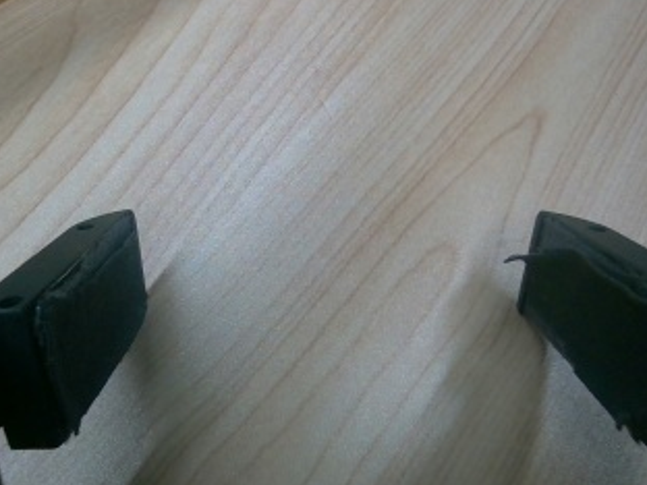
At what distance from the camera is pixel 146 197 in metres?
0.11

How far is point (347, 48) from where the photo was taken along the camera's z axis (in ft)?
0.43

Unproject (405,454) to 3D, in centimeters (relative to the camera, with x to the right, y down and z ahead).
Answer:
(1.6, 4.1, 8.8)

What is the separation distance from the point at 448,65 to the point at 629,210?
0.198 ft

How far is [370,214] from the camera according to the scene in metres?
0.11

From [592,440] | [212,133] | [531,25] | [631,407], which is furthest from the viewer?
[531,25]

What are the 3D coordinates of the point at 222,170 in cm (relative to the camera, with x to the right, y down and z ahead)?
(-2.6, -1.8, 11.3)

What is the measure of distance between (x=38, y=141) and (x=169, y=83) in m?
0.04

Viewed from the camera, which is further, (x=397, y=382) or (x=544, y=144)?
(x=544, y=144)

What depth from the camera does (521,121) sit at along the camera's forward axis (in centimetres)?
12.4

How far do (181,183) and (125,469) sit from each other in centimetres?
6.4

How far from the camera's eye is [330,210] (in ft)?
0.36

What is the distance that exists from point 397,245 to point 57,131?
93mm

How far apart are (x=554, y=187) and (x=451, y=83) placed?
0.131 ft

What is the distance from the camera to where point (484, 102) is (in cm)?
12.6

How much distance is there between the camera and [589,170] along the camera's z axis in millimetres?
118

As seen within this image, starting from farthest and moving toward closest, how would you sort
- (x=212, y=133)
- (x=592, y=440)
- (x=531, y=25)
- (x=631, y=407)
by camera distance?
(x=531, y=25) → (x=212, y=133) → (x=592, y=440) → (x=631, y=407)

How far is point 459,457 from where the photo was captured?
89 millimetres

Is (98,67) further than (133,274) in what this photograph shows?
Yes

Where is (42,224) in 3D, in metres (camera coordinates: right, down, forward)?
(-0.067, -0.004, 0.104)

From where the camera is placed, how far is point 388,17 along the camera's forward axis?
138 millimetres

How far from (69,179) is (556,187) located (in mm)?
122

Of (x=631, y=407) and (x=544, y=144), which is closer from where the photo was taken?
(x=631, y=407)
